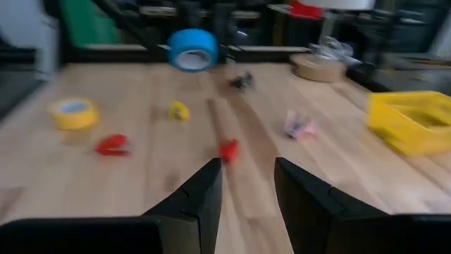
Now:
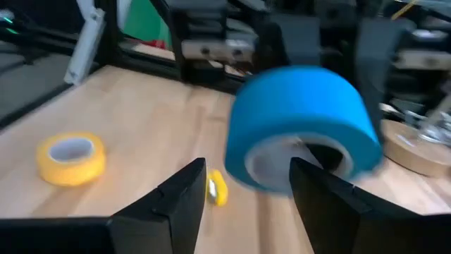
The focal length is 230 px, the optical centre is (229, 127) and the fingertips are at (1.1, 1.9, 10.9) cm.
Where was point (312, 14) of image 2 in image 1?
out of view
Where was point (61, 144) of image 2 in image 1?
[66, 105]
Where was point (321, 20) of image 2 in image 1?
out of view
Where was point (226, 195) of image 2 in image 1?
[188, 113]
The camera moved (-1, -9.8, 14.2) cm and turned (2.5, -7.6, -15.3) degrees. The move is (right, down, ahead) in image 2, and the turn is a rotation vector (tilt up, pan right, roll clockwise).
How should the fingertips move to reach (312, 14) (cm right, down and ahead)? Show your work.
In image 1: out of view, so can't triangulate
Depth ≈ 14.4 cm
Right of the camera = (x - centre x) × depth / focal length = (312 - 229) × 14.4 / 230 = 5.2 cm
Down from the camera = (y - centre y) × depth / focal length = (14 - 127) × 14.4 / 230 = -7.1 cm
From the fingertips = (right, down, depth) - fingertips = (5.2, -7.1, 14.4) - (1.1, 1.9, 10.9) = (4.1, -9.0, 3.5) cm
Would closing now pinch that exact spot? no
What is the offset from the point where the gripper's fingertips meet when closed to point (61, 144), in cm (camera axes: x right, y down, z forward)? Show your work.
In image 1: (66, 105)
Lens distortion: small
Corrected for the turn = (66, 105) rotated by (-2.5, 7.6, 15.3) degrees = (118, 81)
Disparity in y = 81 - 144 = -63 px
Pixels from centre = 81 - 127 = -46 px
Depth = (focal length × move down - pixels from centre × move ahead) / disparity = (230 × (-9.8) - (-46) × 14.2) / (-63) = (-2254 - (-653.2)) / (-63) = -1600.8 / (-63) = 25.4 cm
Right of the camera ≈ -18.8 cm
Down from the camera ≈ 1.9 cm
From the fingertips = (right, down, depth) - fingertips = (-18.8, 1.9, 25.4) - (1.1, 1.9, 10.9) = (-19.9, 0.0, 14.5) cm
Would closing now pinch that exact spot? no
